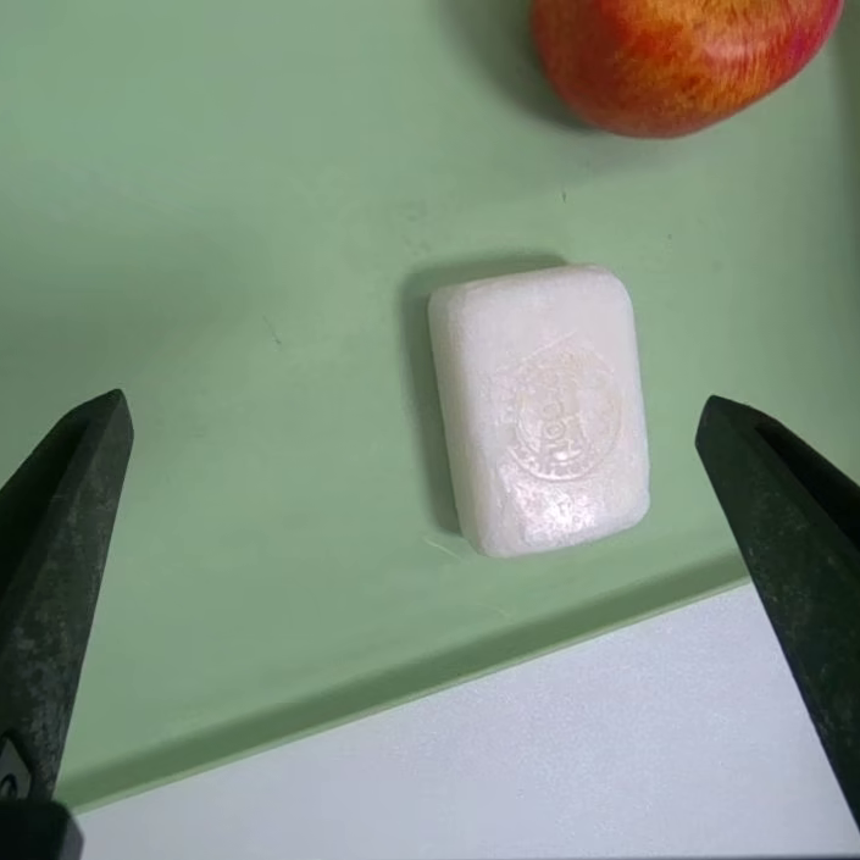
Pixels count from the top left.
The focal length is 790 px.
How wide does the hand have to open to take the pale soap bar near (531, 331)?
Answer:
2.5 inches
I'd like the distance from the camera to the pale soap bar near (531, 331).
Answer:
9.2 inches
